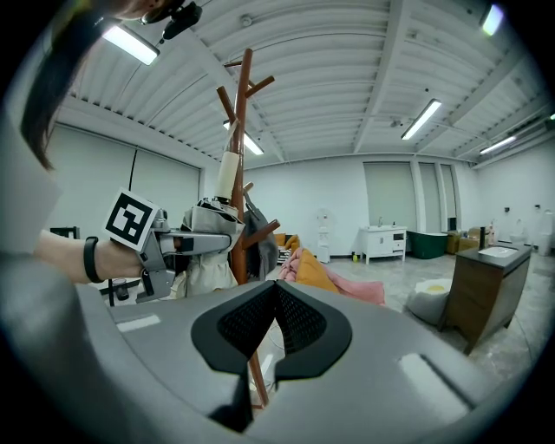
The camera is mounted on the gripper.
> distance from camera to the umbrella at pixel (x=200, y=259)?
0.6ft
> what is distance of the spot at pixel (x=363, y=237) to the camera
8.8ft
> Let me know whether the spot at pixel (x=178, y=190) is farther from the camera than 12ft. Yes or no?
no
